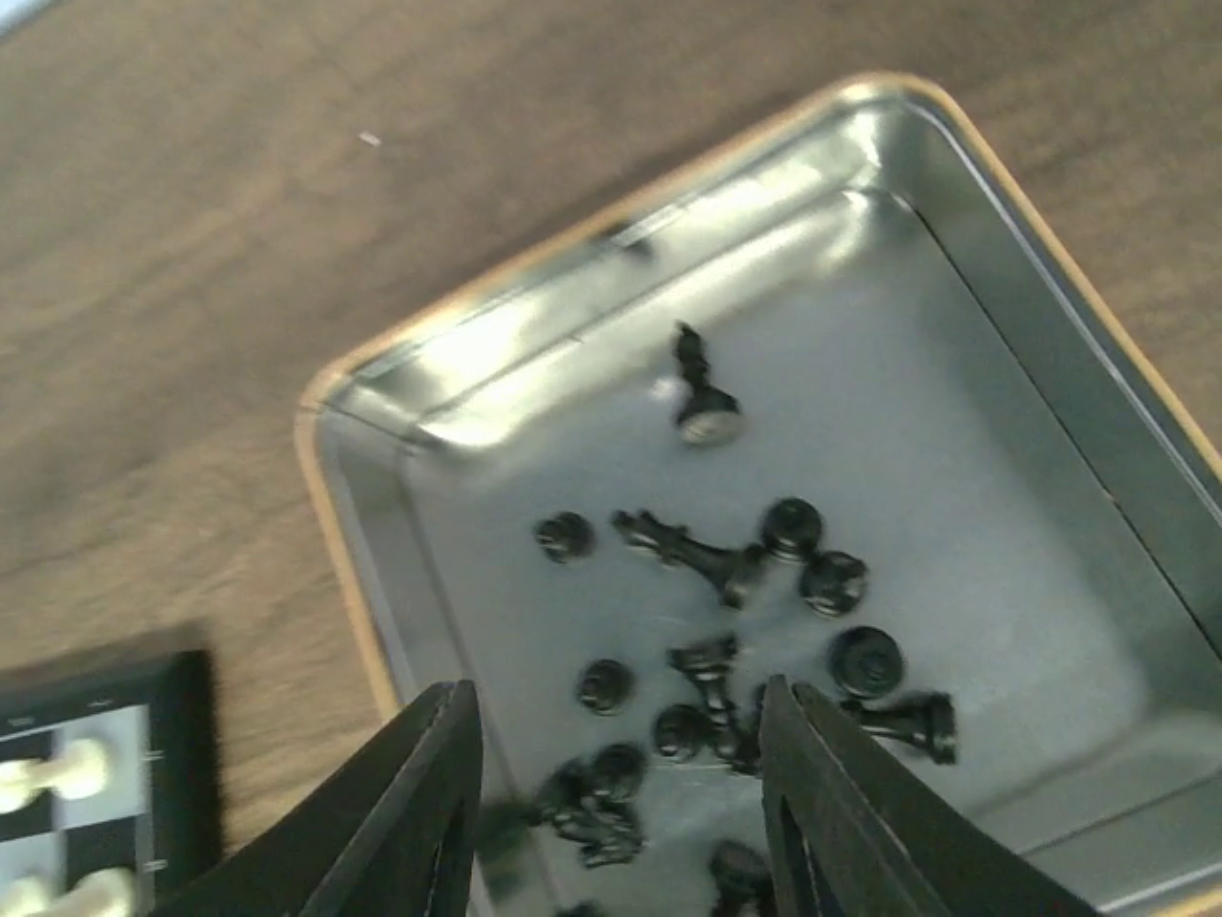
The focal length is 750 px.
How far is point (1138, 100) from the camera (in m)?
0.215
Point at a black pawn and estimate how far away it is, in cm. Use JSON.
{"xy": [867, 660], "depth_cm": 19.3}
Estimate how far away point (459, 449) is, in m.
0.244
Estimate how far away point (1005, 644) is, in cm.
19.2
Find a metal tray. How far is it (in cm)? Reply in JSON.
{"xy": [927, 367], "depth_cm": 21.2}
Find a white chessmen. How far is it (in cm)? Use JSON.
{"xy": [79, 774], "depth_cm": 23.2}
